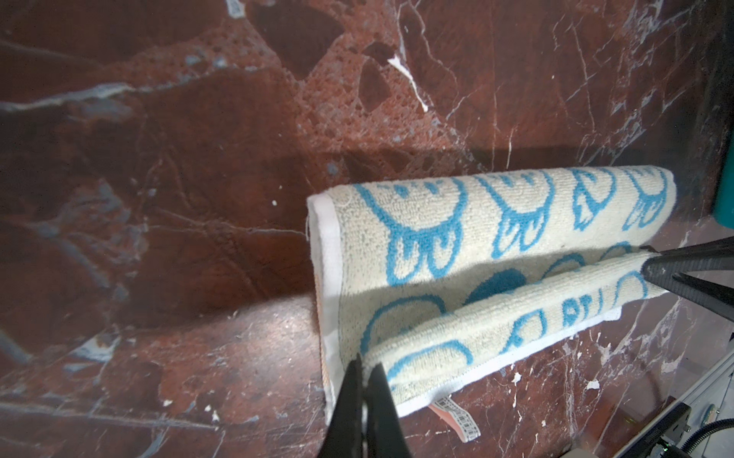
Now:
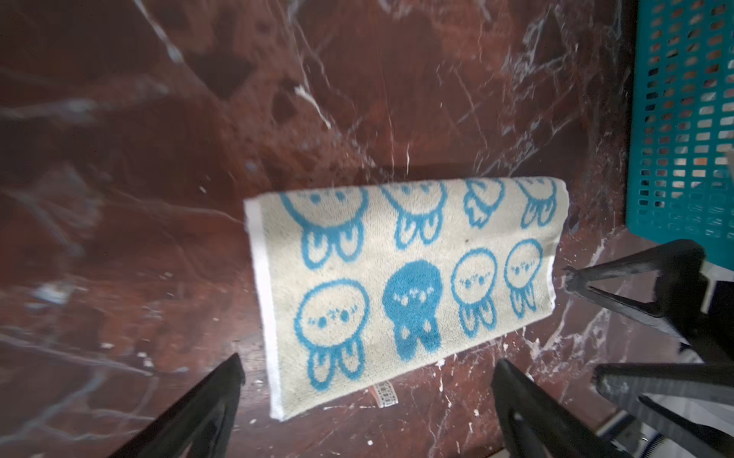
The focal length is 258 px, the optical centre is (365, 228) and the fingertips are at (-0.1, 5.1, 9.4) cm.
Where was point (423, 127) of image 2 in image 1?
[530, 108]
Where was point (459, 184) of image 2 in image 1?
[566, 175]
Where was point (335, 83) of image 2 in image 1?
[437, 49]
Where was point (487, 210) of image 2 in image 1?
[596, 208]
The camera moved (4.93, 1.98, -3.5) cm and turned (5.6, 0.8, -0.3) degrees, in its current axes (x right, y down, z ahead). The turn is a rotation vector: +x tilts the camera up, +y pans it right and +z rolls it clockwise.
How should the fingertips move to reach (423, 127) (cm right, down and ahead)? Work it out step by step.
Same point in image 1: (530, 108)
Lens distortion: small
Without the rotation = (530, 108) rotated by (-5.6, -0.8, 0.3) degrees = (519, 139)
Shift in x = 519 - 423 = 96 px
Pixels from centre = 519 - 365 = 154 px
Depth = (focal length * move right - pixels from centre * move ahead) / shift = (258 * 4.93 - 154 * (-3.5)) / 96 = (1271.94 - (-539)) / 96 = 1810.94 / 96 = 18.9 cm
Right of the camera: about 4.2 cm
Down from the camera: about -6.9 cm
From the fingertips = (right, down, depth) - fingertips = (4.2, -6.9, 18.9) - (-0.1, 5.1, 9.4) = (4.3, -12.0, 9.5) cm
Would closing now pinch that exact spot? no
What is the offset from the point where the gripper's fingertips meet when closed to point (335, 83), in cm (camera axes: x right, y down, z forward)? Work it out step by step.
Same point in image 1: (437, 49)
Lens distortion: small
Without the rotation = (437, 49) rotated by (-5.6, -0.8, 0.3) degrees = (430, 85)
Shift in x = 430 - 335 = 95 px
Pixels from centre = 430 - 365 = 65 px
Depth = (focal length * move right - pixels from centre * move ahead) / shift = (258 * 4.93 - 65 * (-3.5)) / 95 = (1271.94 - (-227.5)) / 95 = 1499.44 / 95 = 15.8 cm
Right of the camera: about -1.8 cm
Down from the camera: about -8.3 cm
From the fingertips = (right, down, depth) - fingertips = (-1.8, -8.3, 15.8) - (-0.1, 5.1, 9.4) = (-1.7, -13.4, 6.4) cm
Would closing now pinch that exact spot? no
